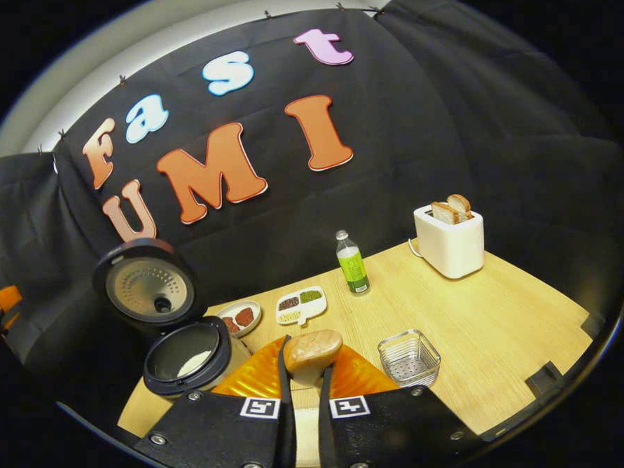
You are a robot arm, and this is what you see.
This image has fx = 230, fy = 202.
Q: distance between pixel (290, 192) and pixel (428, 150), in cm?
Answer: roughly 57.0 cm
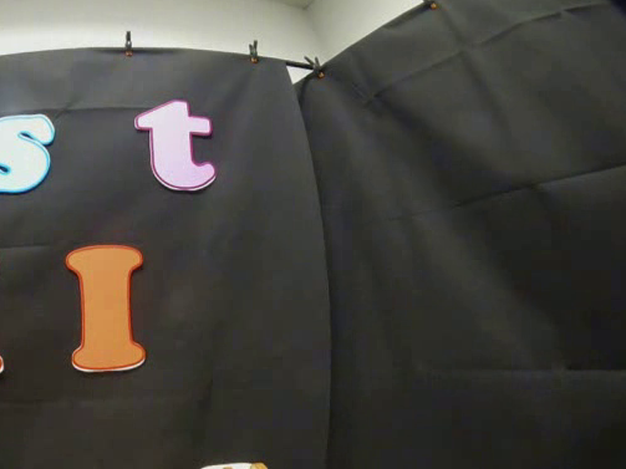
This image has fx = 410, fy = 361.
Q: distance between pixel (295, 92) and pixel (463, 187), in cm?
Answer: roughly 63.2 cm
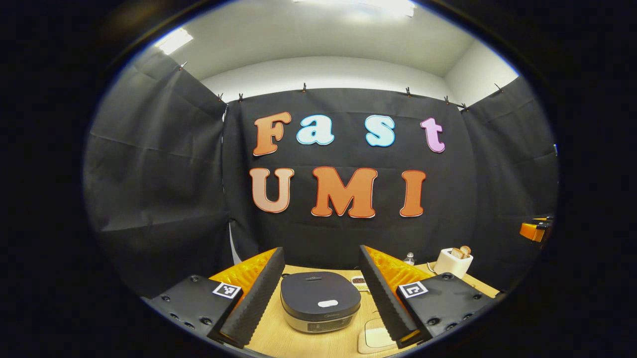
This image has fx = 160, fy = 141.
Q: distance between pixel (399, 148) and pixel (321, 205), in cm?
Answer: roughly 61.4 cm
